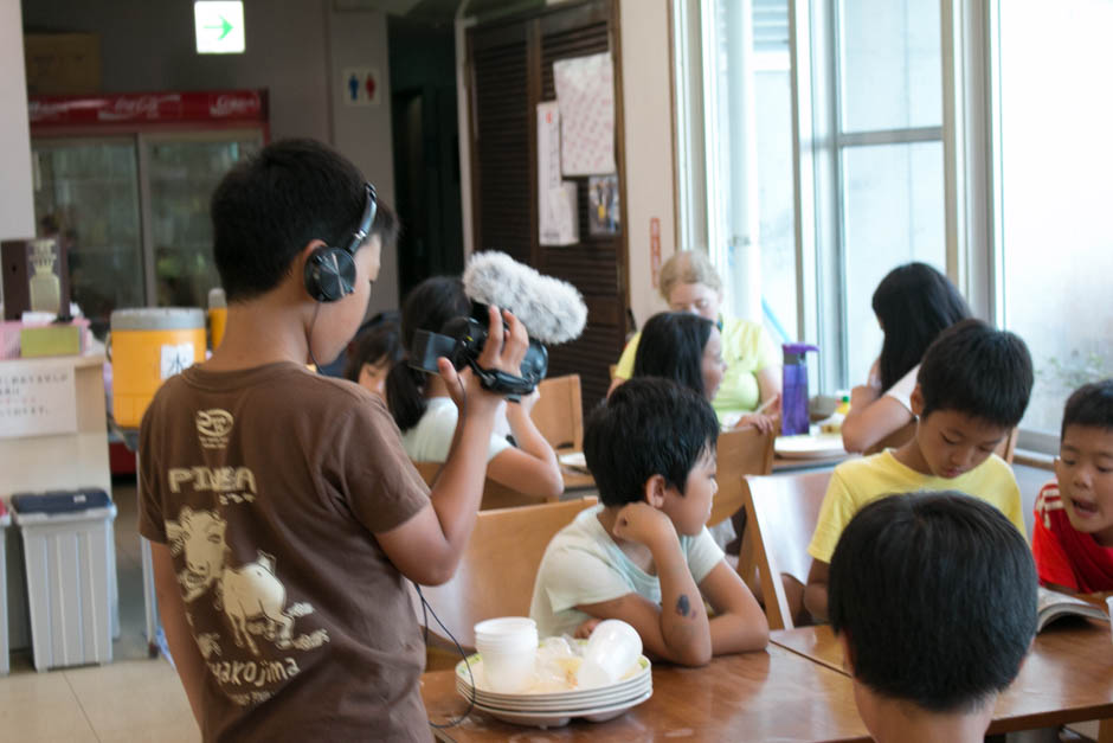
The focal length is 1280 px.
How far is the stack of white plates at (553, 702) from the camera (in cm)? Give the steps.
Opposite edges: (456, 690), (652, 694)
Actual span ~ 25.1 cm
Span in pixels = sqrt((652 - 456)**2 + (694 - 690)**2) = 196 px
Depth = focal length * actual span / span in pixels = 1280 * 25.1 / 196 = 163.9 cm
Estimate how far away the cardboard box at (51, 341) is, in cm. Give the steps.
Opposite edges: (19, 343), (82, 339)
Actual span ~ 21.6 cm
Span in pixels = sqrt((82 - 19)**2 + (343 - 339)**2) = 63 px
Depth = focal length * actual span / span in pixels = 1280 * 21.6 / 63 = 438.9 cm
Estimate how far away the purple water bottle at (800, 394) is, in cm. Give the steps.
Opposite edges: (800, 342), (798, 435)
Actual span ~ 29.3 cm
Span in pixels = sqrt((800 - 798)**2 + (435 - 342)**2) = 93 px
Depth = focal length * actual span / span in pixels = 1280 * 29.3 / 93 = 403.3 cm
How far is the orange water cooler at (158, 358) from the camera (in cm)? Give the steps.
Opposite edges: (137, 308), (137, 429)
Actual span ~ 37.6 cm
Span in pixels = 429 - 308 = 121 px
Depth = focal length * actual span / span in pixels = 1280 * 37.6 / 121 = 397.8 cm
